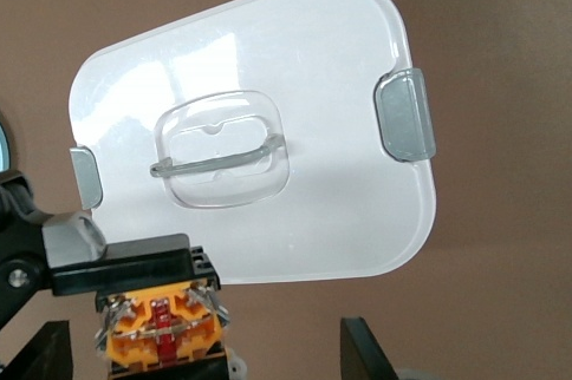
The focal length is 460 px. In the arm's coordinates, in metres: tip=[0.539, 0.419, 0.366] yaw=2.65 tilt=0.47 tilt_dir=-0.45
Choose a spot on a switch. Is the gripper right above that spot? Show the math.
Switch: at (158, 332)
Going straight down, the gripper lands at: (205, 327)
Offset right in the picture ≈ -0.012 m
Offset up in the picture ≈ 0.001 m
Picture right, in the arm's axes = (cos(yaw), sin(yaw)) = (cos(2.65), sin(2.65)) = (-0.882, 0.472)
Picture up, in the arm's axes = (-sin(yaw), cos(yaw)) = (-0.472, -0.882)
Move = offset right · picture right + offset up · picture up = -0.012 · (-0.882, 0.472) + 0.001 · (-0.472, -0.882) = (0.010, -0.007) m
Goal = tip + move = (0.539, 0.419) + (0.010, -0.007) = (0.549, 0.412) m
Distance to move = √(0.010² + (-0.007)²) = 0.012 m
Lined up (within 0.02 m)? 0.012 < 0.02, so yes
